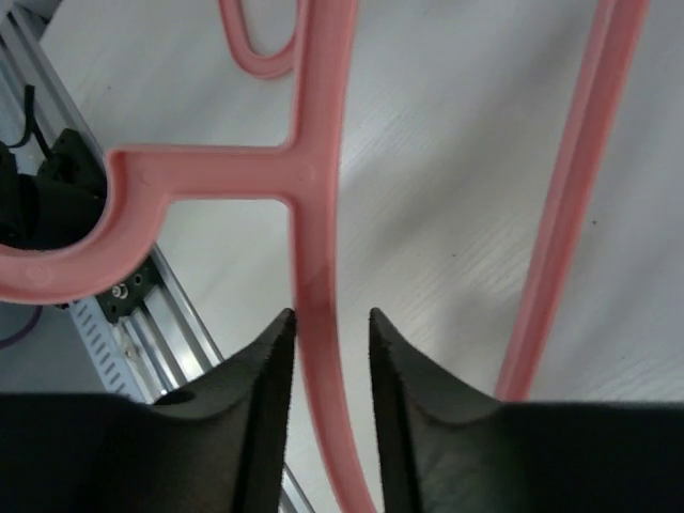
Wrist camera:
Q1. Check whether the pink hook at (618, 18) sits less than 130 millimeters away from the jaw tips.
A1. no

